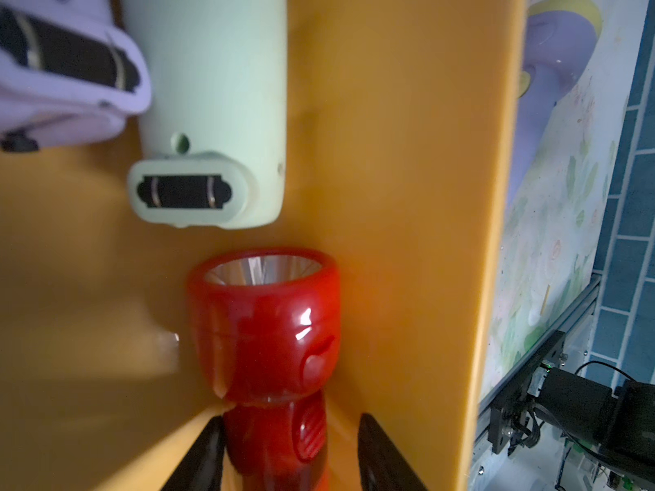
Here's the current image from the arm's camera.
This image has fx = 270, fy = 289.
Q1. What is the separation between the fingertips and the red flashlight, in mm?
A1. 47 mm

